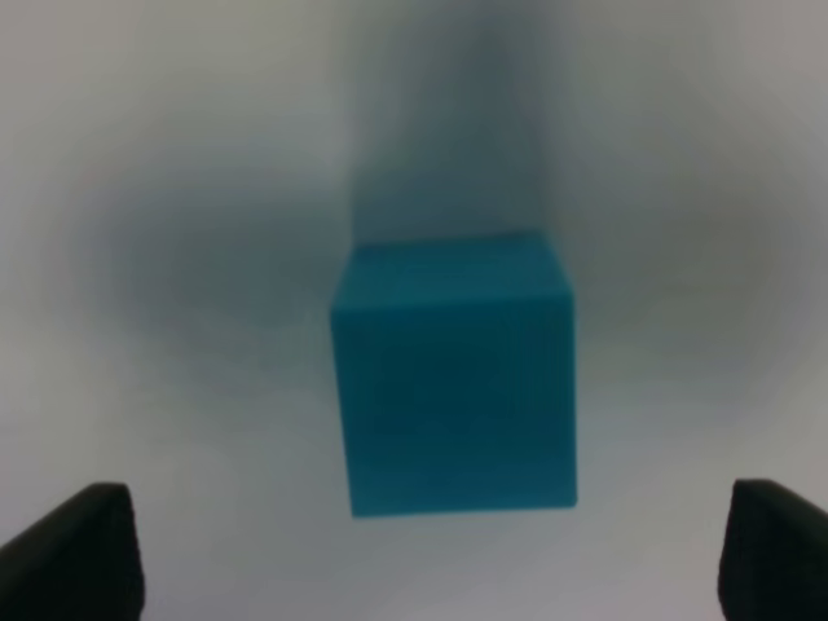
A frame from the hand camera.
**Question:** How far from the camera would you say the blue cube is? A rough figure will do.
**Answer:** About 5 inches.

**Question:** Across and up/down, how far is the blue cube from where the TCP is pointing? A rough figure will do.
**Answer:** 0 inches to the right, 1 inch up.

